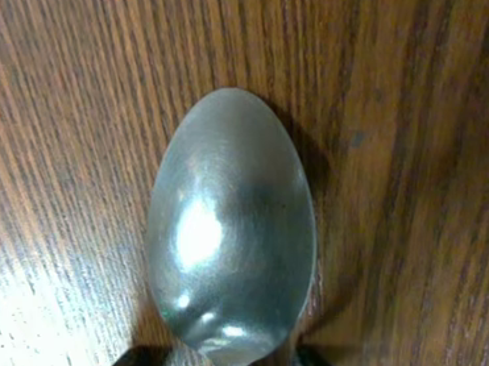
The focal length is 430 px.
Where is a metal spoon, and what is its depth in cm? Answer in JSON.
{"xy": [232, 228], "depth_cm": 6.4}
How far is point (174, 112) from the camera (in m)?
0.07
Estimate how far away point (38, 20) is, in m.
0.06
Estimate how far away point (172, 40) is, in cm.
6.5
